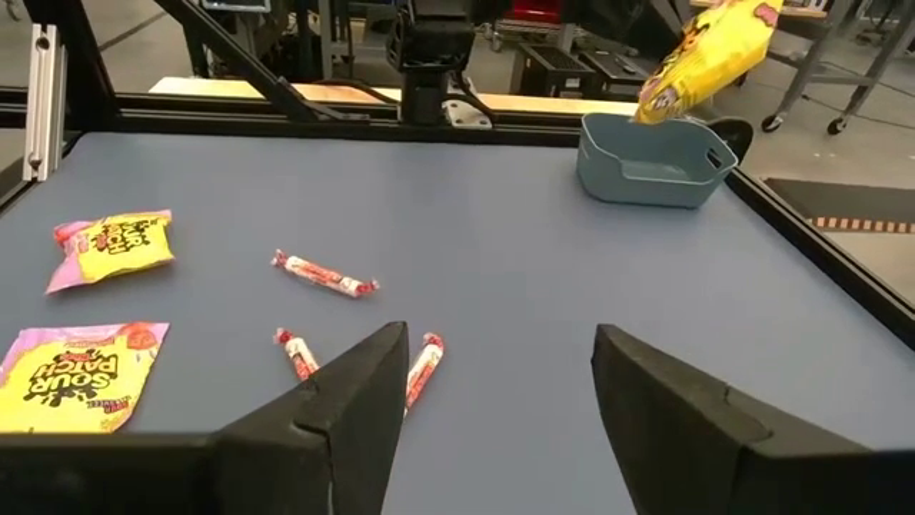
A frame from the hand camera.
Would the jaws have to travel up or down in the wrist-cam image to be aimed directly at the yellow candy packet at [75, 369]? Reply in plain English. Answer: Nudge it down.
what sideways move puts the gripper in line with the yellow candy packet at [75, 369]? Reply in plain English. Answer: Should be 230 millimetres to the left.
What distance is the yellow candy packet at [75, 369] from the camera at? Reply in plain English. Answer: 261 millimetres from the camera.
